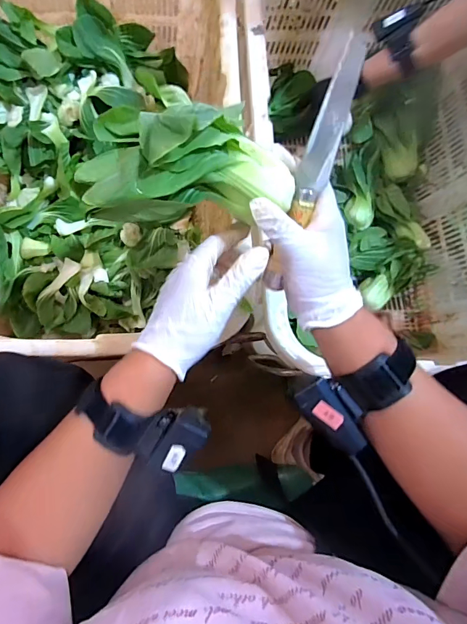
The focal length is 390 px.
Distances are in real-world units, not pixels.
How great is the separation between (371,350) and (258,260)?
117 millimetres

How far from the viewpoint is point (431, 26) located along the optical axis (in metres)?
0.590

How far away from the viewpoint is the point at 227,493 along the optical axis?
1.832ft

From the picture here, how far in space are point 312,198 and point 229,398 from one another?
0.537 metres

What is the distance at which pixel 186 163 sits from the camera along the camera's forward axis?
0.960ft

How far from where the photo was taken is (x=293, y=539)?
1.370 feet

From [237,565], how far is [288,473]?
30.0cm

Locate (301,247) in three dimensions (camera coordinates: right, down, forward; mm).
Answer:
(51, -53, 323)

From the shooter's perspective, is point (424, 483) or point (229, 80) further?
point (229, 80)

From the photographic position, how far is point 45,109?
68.5 cm

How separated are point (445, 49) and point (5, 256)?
0.785m

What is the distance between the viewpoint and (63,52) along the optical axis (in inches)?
25.18

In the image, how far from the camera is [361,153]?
0.851m

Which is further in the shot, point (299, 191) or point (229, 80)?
point (229, 80)

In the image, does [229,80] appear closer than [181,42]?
Yes

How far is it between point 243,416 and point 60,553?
0.530 m

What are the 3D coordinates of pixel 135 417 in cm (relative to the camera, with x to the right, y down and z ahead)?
(-7.9, 8.0, 30.4)

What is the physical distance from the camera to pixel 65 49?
0.637 meters

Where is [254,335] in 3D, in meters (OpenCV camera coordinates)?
(0.019, 0.023, 0.458)

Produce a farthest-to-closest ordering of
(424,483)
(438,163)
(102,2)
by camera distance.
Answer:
(438,163) > (102,2) > (424,483)

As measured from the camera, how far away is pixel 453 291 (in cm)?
82.1

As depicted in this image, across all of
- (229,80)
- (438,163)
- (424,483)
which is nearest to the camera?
(424,483)

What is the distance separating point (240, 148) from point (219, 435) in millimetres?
612
